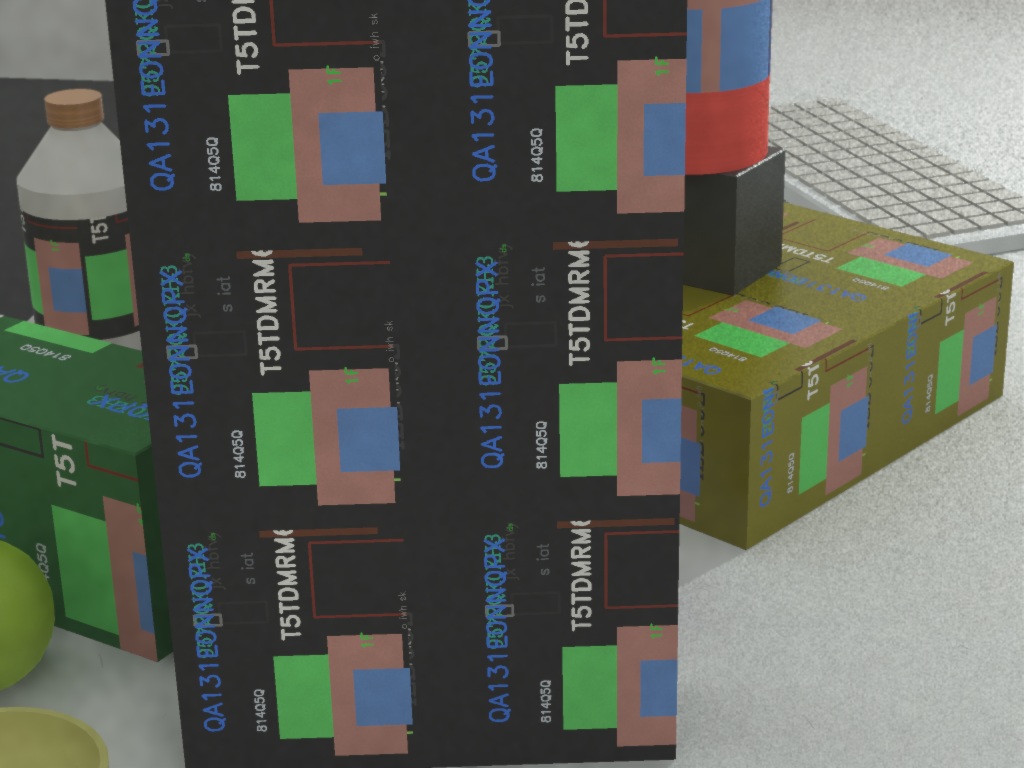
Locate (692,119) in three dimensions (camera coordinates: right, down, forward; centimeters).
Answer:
(8.5, -12.4, 95.1)

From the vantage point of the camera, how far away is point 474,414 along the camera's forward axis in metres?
0.701

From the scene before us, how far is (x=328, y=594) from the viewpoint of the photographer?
72.8 centimetres

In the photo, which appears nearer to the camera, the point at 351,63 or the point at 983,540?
the point at 351,63

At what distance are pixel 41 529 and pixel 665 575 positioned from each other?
0.902ft

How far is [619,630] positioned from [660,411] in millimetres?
89

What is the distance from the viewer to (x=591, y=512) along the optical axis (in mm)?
718

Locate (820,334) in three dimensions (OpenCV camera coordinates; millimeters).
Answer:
(143, -23, 940)

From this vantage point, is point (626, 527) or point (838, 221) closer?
point (626, 527)

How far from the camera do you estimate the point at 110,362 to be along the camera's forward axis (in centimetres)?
87.6

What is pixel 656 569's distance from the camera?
0.728 metres

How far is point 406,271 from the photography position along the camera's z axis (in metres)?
0.678

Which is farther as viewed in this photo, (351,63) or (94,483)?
(94,483)

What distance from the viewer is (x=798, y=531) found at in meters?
0.924

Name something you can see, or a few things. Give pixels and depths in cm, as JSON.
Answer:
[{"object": "bottle", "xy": [79, 224], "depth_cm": 108.0}]

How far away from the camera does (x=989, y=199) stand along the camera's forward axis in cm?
128.3

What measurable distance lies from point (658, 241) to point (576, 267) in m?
0.029

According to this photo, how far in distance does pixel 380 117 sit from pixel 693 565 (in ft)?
1.044
